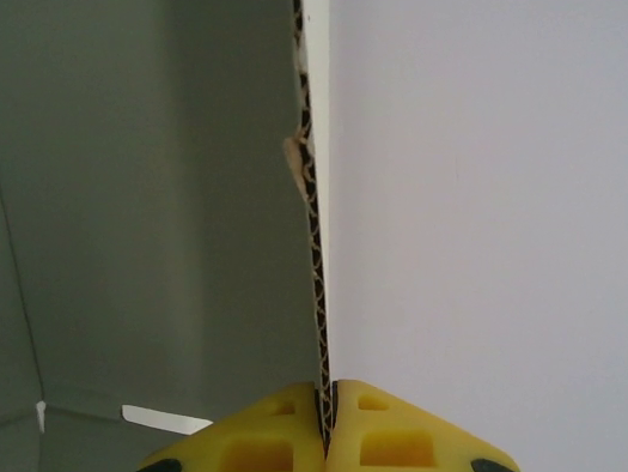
> Estimate depth: the spot at pixel <492, 13>.
Roughly 418 mm
> does the camera sit more than 200 mm from the spot at pixel <473, 250>
Answer yes or no.
Yes
> How far away from the viewer does the spot at pixel <627, 131> sit?
Roughly 397 mm
> How far away from the viewer does the spot at pixel <593, 213> sit?
Roughly 409 mm
> Estimate the true distance between the spot at pixel <615, 379> and the spot at pixel <593, 213>.
Roughly 151 mm
> How much distance separates the camera from the spot at pixel <617, 243>?
Roughly 407 mm
> What distance separates the spot at pixel <617, 243> from the spot at pixel <473, 250>?
Roughly 123 mm
